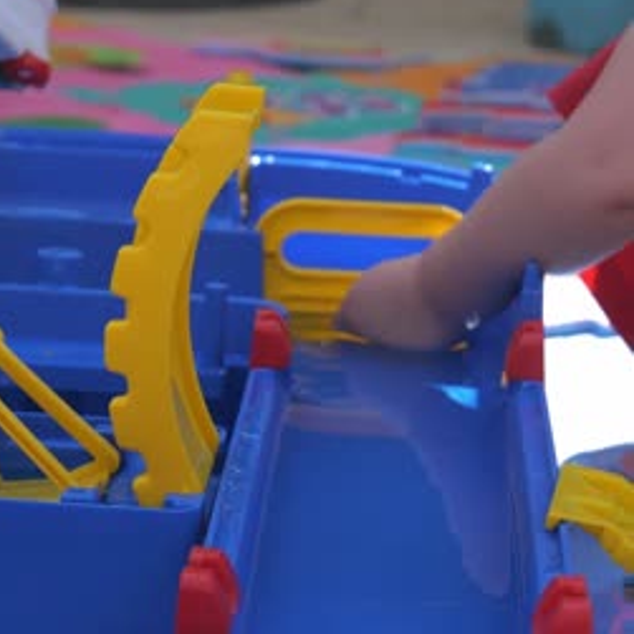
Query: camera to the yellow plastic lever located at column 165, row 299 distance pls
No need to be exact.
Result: 4 feet
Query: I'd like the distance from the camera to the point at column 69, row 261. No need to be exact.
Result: 5 feet
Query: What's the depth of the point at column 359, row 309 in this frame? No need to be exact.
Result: 5 feet
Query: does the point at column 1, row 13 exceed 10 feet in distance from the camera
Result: no
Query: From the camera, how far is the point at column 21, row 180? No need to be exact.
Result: 6 feet
